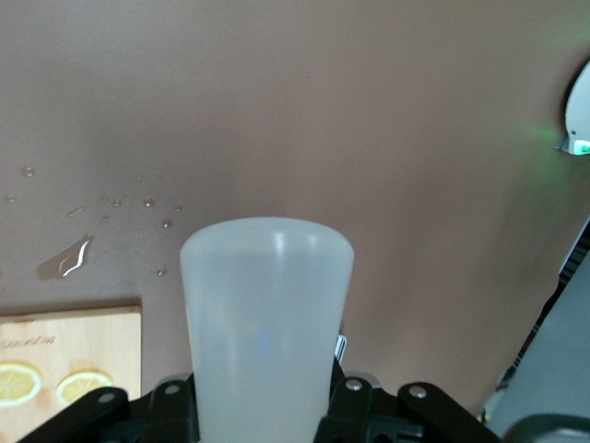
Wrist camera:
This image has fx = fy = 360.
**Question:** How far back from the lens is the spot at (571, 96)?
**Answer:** Somewhere near 51.6 cm.

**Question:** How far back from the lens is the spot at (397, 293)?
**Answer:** Somewhere near 59.2 cm.

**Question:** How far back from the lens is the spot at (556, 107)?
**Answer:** Somewhere near 53.8 cm.

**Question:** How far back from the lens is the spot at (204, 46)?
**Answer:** Somewhere near 33.0 cm.

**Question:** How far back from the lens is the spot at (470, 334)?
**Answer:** Somewhere near 73.9 cm.

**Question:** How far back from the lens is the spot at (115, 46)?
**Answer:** Somewhere near 30.5 cm.

